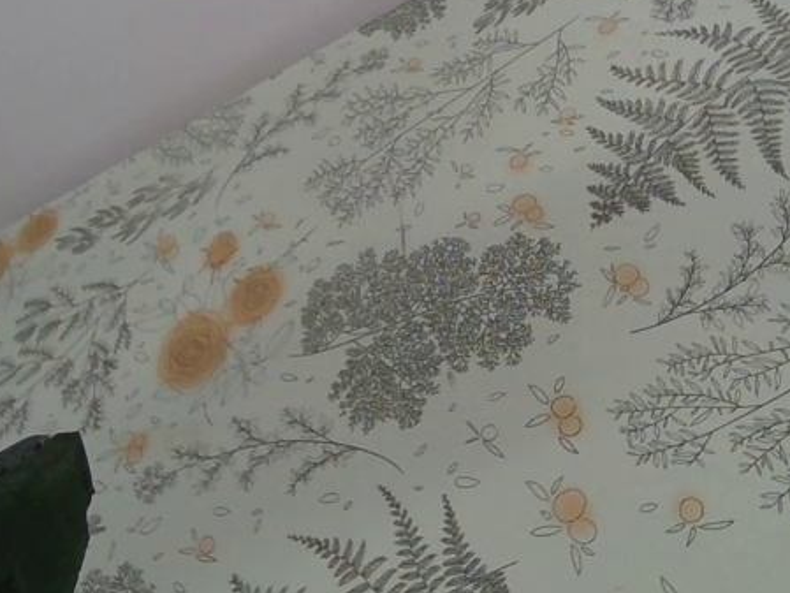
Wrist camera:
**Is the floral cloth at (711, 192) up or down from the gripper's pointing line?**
down

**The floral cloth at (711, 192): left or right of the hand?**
right

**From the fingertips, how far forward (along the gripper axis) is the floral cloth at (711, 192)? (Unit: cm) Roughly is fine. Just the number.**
22

